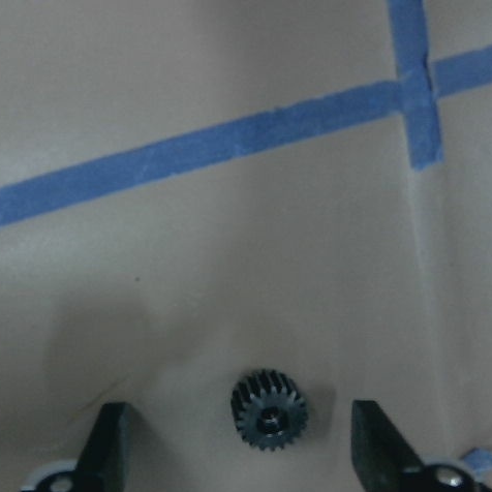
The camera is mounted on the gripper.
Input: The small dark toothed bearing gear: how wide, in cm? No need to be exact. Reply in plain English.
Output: The width of the small dark toothed bearing gear is 2 centimetres.
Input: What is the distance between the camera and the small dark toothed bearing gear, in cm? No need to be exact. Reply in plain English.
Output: The small dark toothed bearing gear has a depth from the camera of 14 centimetres.
